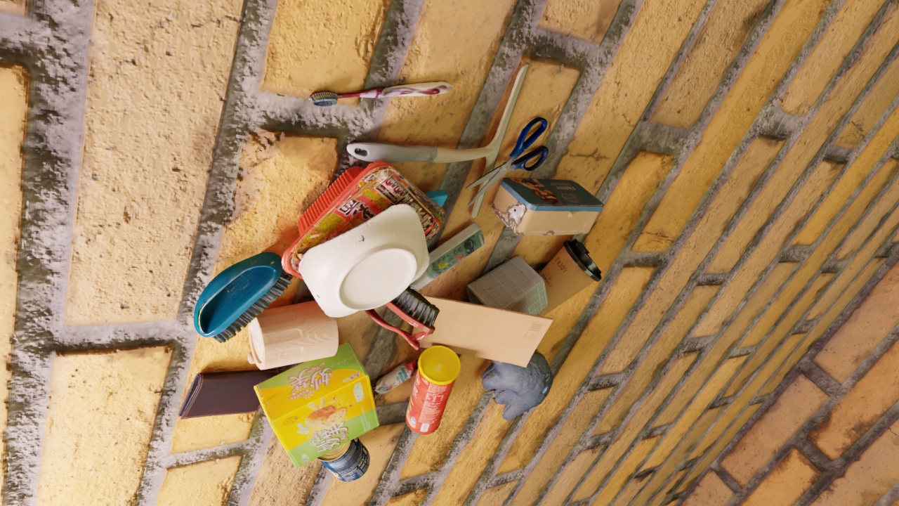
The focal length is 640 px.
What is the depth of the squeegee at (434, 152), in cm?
85.3
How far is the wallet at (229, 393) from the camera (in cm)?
95.5
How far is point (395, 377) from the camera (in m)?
1.12
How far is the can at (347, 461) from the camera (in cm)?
115.2
